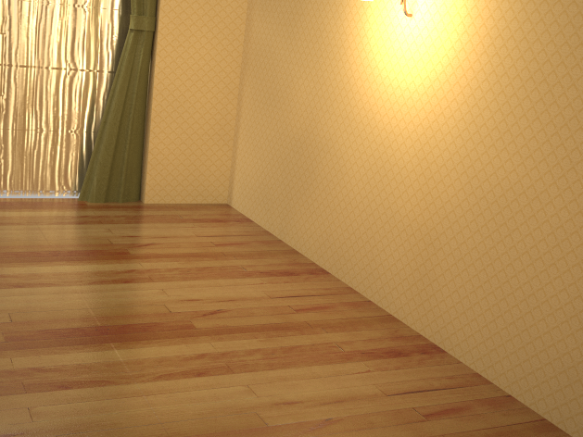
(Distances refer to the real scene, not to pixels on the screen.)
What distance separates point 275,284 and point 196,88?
65.0 inches

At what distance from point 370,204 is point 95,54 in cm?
206

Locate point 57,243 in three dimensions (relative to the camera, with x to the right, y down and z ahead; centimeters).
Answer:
(-116, 13, 404)

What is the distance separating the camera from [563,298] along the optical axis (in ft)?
9.09

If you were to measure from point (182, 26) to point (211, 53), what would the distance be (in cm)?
25

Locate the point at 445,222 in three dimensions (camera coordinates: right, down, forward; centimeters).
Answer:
(61, 2, 331)

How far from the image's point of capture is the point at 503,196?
9.88ft

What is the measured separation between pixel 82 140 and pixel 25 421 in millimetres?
2782

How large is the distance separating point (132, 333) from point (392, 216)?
1.26 m

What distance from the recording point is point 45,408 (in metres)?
2.48

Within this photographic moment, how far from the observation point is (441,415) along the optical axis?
109 inches

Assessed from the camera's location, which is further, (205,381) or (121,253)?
(121,253)

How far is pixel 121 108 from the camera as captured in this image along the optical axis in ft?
15.8

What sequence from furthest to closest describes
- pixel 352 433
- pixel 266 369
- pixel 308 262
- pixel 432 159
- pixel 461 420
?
pixel 308 262 → pixel 432 159 → pixel 266 369 → pixel 461 420 → pixel 352 433

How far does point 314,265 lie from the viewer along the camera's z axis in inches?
166

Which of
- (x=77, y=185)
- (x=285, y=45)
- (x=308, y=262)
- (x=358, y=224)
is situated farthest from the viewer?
(x=77, y=185)

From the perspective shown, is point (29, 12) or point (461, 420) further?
point (29, 12)

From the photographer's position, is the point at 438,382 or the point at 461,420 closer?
the point at 461,420

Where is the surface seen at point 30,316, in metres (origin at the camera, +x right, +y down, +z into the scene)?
(-1.01, 0.38, 3.13)

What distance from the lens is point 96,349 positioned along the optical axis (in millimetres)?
2923

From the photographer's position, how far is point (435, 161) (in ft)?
11.0

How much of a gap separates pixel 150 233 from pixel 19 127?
108cm

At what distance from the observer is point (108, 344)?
117 inches
